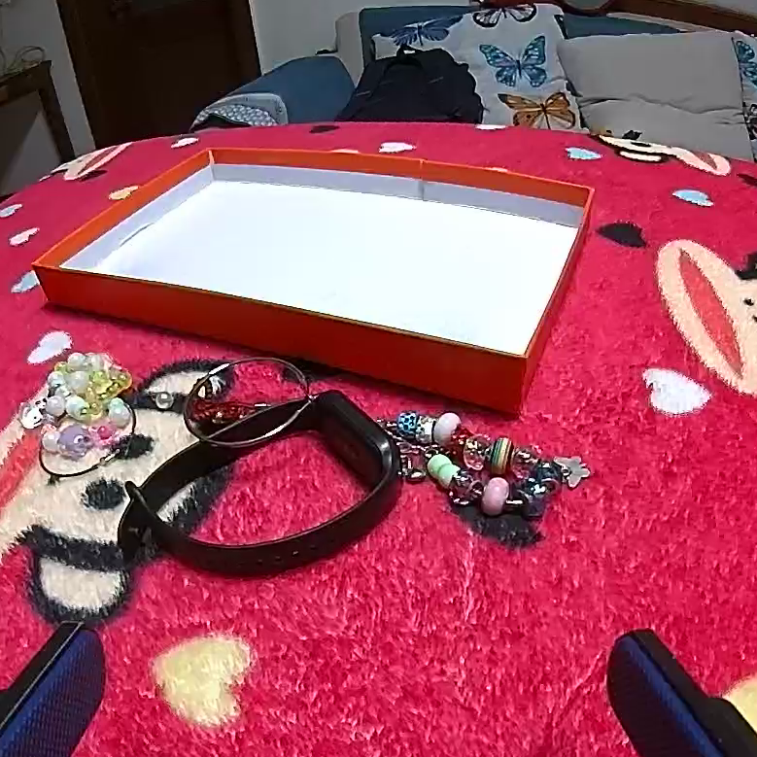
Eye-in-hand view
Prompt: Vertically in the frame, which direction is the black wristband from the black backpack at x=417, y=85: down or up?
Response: down

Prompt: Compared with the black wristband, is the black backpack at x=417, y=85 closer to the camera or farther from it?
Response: farther

